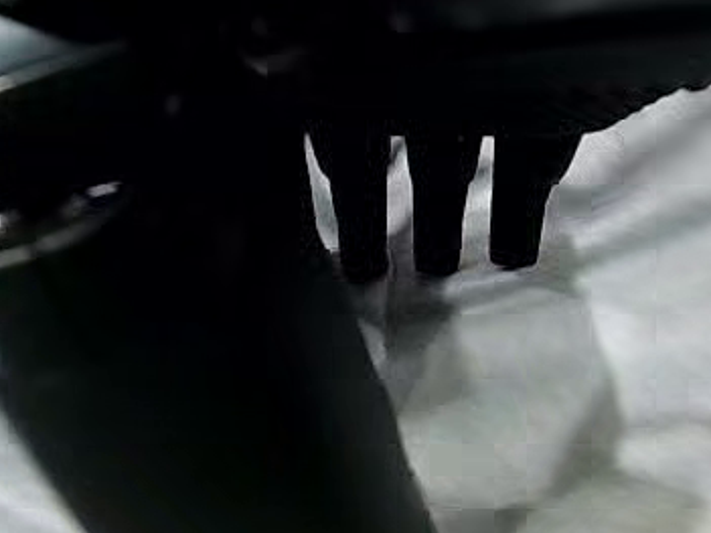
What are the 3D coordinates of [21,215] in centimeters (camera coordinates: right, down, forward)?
(-3.1, -0.5, 6.0)

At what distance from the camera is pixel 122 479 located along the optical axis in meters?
0.073

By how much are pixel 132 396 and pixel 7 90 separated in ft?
0.105

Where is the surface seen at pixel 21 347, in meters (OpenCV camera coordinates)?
(-0.034, 0.008, 0.064)

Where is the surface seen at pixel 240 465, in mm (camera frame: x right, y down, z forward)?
(-14, 24, 74)

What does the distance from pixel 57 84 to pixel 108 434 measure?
0.037m

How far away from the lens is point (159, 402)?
0.068 metres

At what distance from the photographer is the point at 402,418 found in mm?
149

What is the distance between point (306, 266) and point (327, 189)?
2.84 inches

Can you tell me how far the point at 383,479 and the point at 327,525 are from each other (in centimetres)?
1.0

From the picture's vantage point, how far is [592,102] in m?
0.071

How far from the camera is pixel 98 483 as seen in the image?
73 mm

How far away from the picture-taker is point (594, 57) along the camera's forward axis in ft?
0.213

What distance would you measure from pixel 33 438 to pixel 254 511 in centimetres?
2.7

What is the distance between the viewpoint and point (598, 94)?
0.229 ft

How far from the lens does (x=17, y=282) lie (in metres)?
0.060

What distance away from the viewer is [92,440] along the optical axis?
7.0 cm
